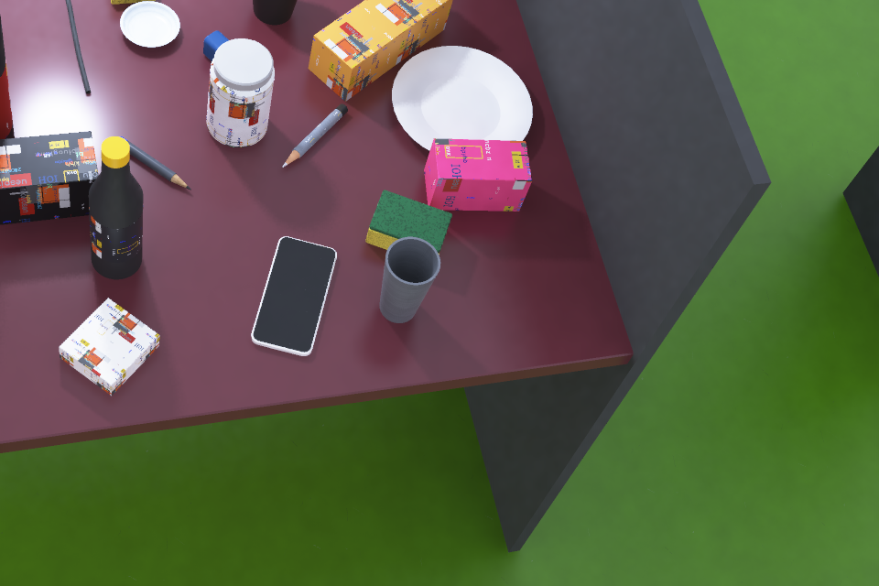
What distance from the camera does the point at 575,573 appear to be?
241.6cm

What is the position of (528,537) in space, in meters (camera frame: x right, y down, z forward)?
(0.150, 0.412, 2.432)

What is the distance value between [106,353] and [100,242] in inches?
5.08

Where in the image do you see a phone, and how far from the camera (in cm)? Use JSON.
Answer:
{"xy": [294, 297], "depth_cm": 175.2}

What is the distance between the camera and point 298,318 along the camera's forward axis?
173.9cm

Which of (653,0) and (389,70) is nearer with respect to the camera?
(653,0)

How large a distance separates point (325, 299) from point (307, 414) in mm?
739

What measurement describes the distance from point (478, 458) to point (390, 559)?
0.798 feet

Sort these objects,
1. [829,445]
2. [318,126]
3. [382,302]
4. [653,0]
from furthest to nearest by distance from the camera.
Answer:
1. [829,445]
2. [318,126]
3. [382,302]
4. [653,0]

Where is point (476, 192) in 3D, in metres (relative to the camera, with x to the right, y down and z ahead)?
(0.047, -0.127, 1.835)

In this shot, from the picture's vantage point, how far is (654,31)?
5.400 ft

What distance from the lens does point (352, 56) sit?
1870mm

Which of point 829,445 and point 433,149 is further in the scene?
point 829,445

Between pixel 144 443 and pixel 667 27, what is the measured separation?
1.203 m

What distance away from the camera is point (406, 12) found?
1923mm

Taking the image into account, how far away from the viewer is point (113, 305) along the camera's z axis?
5.507 feet

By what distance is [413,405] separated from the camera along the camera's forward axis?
2.514 metres

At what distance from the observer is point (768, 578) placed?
2477 mm
